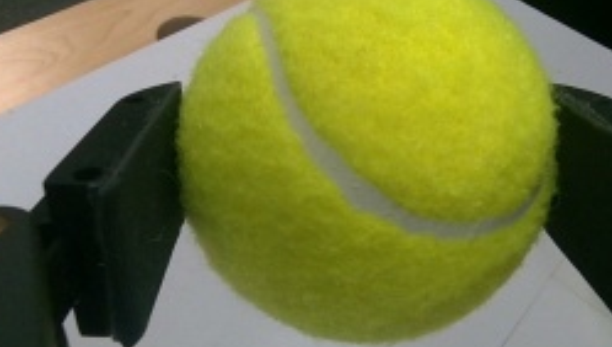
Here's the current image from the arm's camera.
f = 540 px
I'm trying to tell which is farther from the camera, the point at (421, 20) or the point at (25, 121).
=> The point at (25, 121).
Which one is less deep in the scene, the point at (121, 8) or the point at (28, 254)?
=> The point at (28, 254).
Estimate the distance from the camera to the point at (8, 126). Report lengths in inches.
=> 12.8 inches.
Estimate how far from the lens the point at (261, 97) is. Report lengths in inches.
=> 2.6 inches.
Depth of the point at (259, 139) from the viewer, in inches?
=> 2.6 inches.
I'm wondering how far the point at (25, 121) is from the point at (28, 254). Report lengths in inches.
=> 11.7 inches.
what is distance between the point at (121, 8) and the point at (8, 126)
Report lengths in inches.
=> 6.5 inches.
